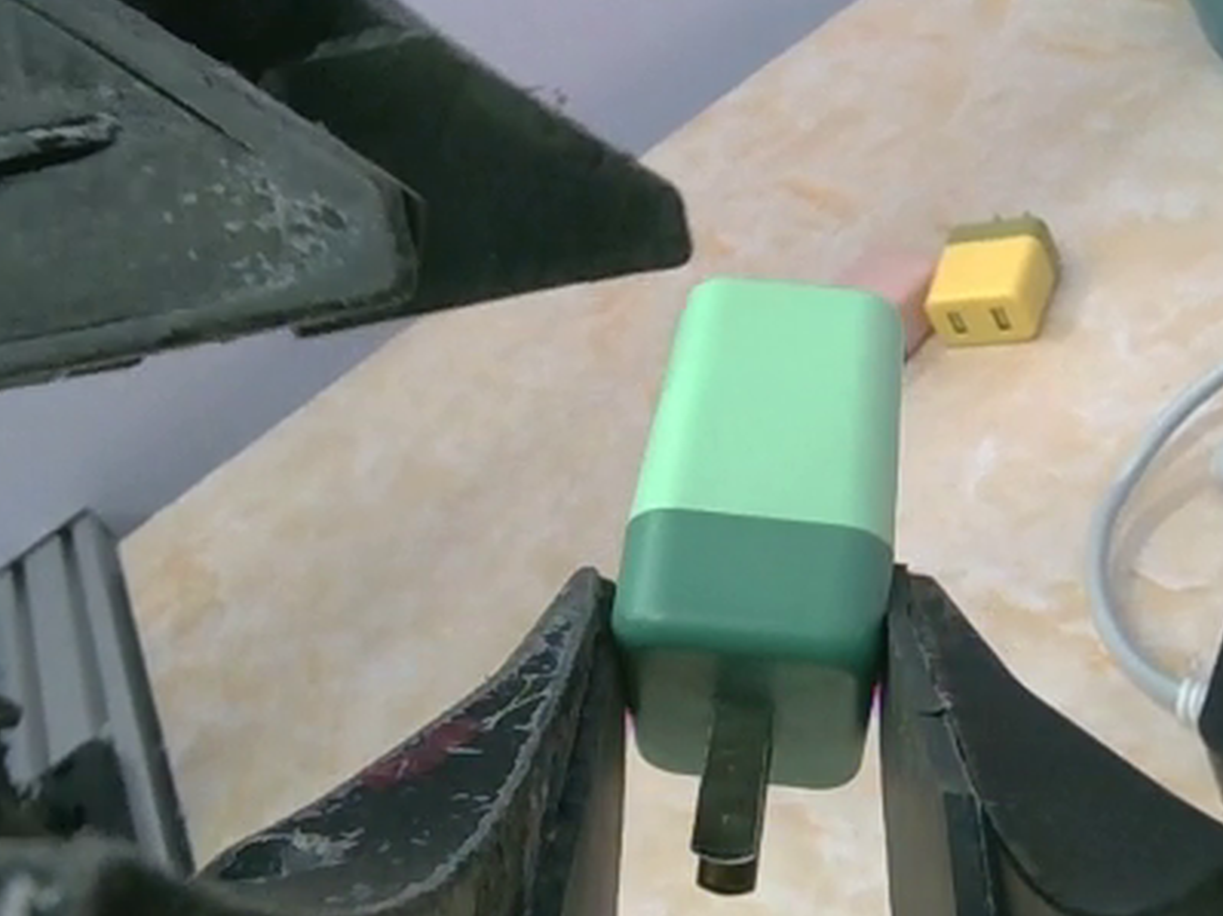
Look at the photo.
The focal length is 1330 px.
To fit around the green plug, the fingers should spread 2.5cm.
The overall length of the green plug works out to 6.2cm.
